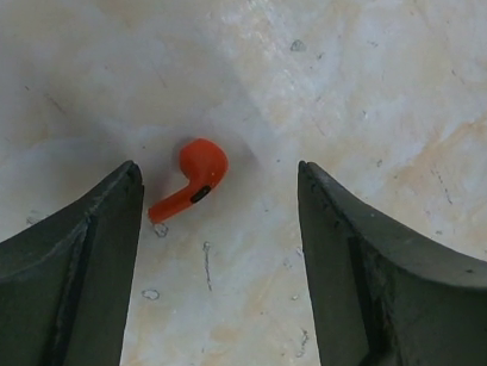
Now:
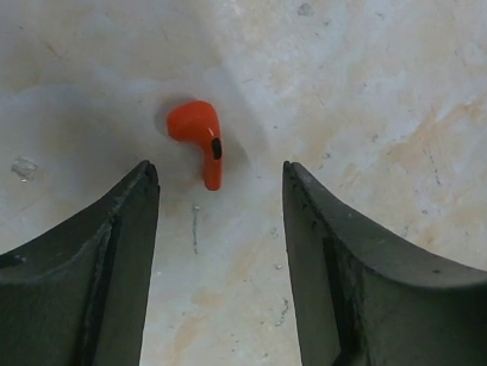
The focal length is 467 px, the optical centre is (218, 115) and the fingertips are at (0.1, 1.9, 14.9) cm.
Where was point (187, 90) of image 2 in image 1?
[189, 132]
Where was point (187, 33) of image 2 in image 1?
[185, 79]
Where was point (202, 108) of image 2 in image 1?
[205, 146]
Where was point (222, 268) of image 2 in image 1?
[237, 303]
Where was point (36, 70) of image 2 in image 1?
[44, 126]
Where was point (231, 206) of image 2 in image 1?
[242, 242]
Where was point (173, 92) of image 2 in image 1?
[175, 135]
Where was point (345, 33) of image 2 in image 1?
[340, 64]
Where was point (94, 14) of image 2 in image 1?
[95, 69]
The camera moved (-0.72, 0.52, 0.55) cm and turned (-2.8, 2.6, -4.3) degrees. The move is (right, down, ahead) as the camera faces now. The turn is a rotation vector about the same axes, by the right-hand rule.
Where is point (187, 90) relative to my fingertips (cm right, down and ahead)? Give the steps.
Same point in image 1: (189, 132)
Lens distortion: small
Without the rotation = (189, 132) rotated by (2.8, -2.6, 4.3) degrees = (167, 106)
Disparity in x = 167 - 187 = -20 px
Pixels from centre = 167 - 218 = -51 px
Depth = (focal length · move right - pixels from centre · move ahead) / disparity = (467 · (-0.72) - (-51) · 0.55) / (-20) = (-336.24 - (-28.05)) / (-20) = -308.19 / (-20) = 15.4 cm
Right of the camera = (x - centre x) · depth / focal length = (187 - 218) · 15.4 / 467 = -1.0 cm
Down from the camera = (y - centre y) · depth / focal length = (90 - 115) · 15.4 / 467 = -0.8 cm
From the fingertips = (right, down, depth) - fingertips = (-1.0, -0.8, 15.4) - (0.1, 1.9, 14.9) = (-1.1, -2.7, 0.5) cm
Would the fingertips close on that exact spot? no
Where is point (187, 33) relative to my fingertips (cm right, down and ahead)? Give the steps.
Same point in image 1: (185, 79)
Lens distortion: small
Without the rotation = (185, 79) rotated by (2.8, -2.6, 4.3) degrees = (167, 53)
Disparity in x = 167 - 187 = -20 px
Pixels from centre = 167 - 218 = -51 px
Depth = (focal length · move right - pixels from centre · move ahead) / disparity = (467 · (-0.72) - (-51) · 0.55) / (-20) = (-336.24 - (-28.05)) / (-20) = -308.19 / (-20) = 15.4 cm
Right of the camera = (x - centre x) · depth / focal length = (187 - 218) · 15.4 / 467 = -1.0 cm
Down from the camera = (y - centre y) · depth / focal length = (33 - 115) · 15.4 / 467 = -2.7 cm
From the fingertips = (right, down, depth) - fingertips = (-1.0, -2.7, 15.4) - (0.1, 1.9, 14.9) = (-1.1, -4.6, 0.5) cm
Would the fingertips close on that exact spot? no
